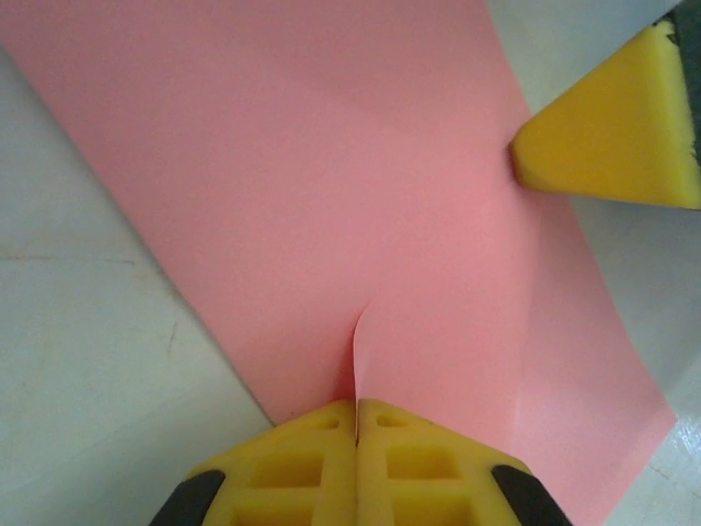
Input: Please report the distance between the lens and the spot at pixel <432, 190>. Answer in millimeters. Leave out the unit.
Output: 102
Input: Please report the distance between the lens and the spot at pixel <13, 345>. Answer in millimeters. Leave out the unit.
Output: 70
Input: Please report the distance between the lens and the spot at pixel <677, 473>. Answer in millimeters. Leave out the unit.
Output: 146
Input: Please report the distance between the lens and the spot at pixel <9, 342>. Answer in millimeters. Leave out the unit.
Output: 70
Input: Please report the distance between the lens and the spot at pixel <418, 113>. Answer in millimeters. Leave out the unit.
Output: 100
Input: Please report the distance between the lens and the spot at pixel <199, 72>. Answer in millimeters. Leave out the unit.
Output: 81
